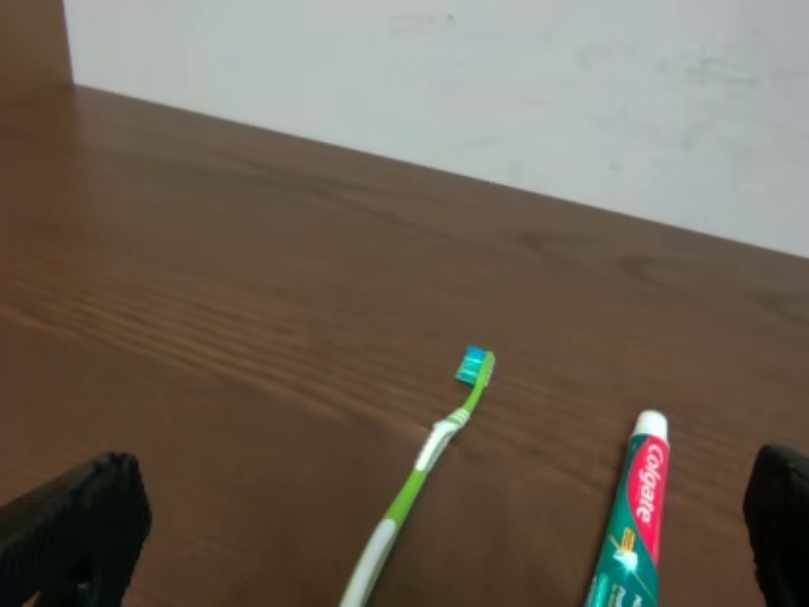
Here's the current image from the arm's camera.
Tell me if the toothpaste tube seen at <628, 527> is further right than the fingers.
Yes.

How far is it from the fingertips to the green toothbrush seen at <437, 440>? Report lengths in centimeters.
About 23.8cm.

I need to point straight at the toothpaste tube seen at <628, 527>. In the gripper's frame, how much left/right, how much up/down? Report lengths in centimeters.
Right by 8.7cm; down by 15.9cm.

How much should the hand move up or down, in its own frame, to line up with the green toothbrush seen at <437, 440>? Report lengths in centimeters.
Down by 15.6cm.

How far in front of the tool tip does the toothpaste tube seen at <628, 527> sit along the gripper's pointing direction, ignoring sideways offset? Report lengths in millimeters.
About 128mm.

